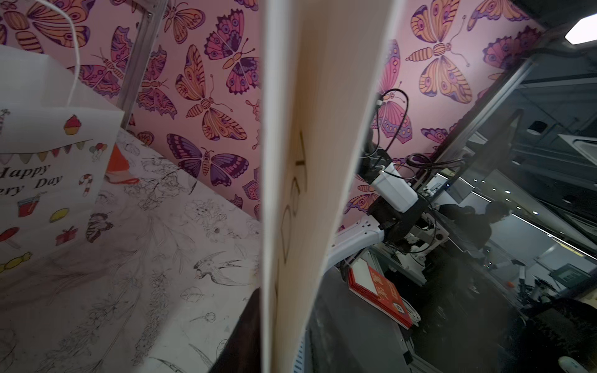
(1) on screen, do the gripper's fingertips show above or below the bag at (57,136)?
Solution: below
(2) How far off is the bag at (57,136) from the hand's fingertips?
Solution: 35cm
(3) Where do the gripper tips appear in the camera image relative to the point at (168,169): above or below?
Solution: below
